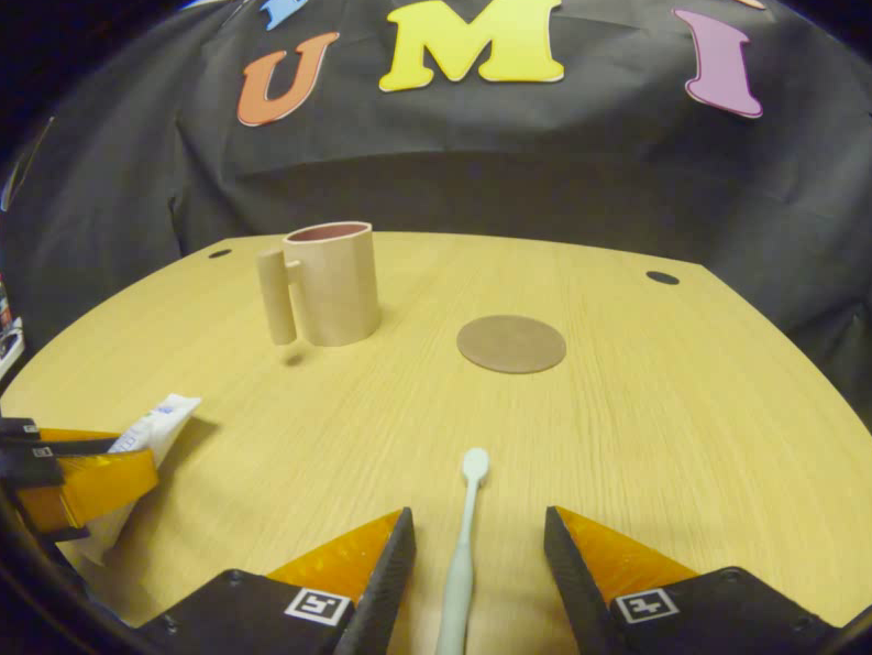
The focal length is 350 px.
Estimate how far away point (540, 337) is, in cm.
28.8
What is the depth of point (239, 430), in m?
0.176
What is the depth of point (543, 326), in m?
0.305
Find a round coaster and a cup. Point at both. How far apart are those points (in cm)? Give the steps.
Round coaster: at (512, 345), depth ≈ 27.5 cm
Cup: at (318, 262), depth ≈ 21.8 cm
Offset in the image plane ≈ 15.3 cm
Depth offset = 27.5 - 21.8 = 5.7 cm
Total distance = sqrt(offset in the image plane^2 + depth offset^2) = sqrt(15.3^2 + 5.7^2) = 16.3 cm
